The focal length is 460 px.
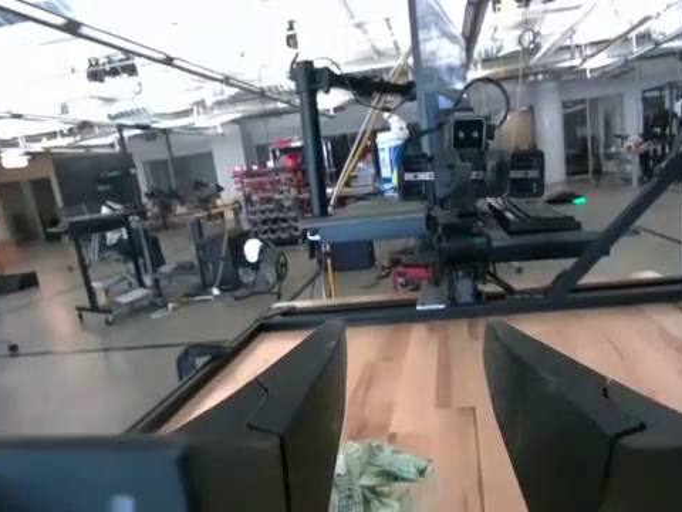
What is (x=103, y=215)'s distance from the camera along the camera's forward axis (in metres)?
3.586

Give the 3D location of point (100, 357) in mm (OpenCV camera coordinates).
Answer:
(-1327, 563, 2631)

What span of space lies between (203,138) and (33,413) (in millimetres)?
2843

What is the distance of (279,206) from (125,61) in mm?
1930

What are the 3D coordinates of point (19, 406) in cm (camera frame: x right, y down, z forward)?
(-149.9, 70.2, 224.2)

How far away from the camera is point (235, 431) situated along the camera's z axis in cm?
5.9

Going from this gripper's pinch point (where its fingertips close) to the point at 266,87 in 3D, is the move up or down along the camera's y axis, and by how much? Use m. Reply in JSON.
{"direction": "up", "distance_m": 1.531}

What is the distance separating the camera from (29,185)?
174.65 inches

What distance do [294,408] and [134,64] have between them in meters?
4.684

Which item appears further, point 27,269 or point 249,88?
point 27,269

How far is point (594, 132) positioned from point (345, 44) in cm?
217.9

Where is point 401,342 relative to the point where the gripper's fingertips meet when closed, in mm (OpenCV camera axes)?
(52, 79, 420)

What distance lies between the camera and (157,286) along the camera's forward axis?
3637mm

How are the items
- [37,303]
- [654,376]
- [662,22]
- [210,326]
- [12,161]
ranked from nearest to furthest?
[654,376] < [210,326] < [662,22] < [37,303] < [12,161]

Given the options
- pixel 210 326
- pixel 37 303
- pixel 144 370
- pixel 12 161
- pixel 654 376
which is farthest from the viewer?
pixel 12 161

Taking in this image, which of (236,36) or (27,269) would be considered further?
(27,269)

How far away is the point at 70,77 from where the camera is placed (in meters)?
4.119

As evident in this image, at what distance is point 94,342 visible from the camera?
2888 mm

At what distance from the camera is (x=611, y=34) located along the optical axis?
3.421m

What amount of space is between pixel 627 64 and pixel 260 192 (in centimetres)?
301.0

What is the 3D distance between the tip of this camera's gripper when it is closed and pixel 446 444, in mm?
277

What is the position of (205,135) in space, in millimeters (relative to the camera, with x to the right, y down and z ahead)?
(-1239, -1105, 4344)

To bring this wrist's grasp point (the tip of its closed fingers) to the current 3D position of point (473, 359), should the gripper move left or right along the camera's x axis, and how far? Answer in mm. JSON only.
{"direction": "right", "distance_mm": 119}

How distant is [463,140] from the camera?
55.6 centimetres

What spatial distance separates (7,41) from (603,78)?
4808 mm

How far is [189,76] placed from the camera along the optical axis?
13.561ft

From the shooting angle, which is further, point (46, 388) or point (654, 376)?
point (46, 388)
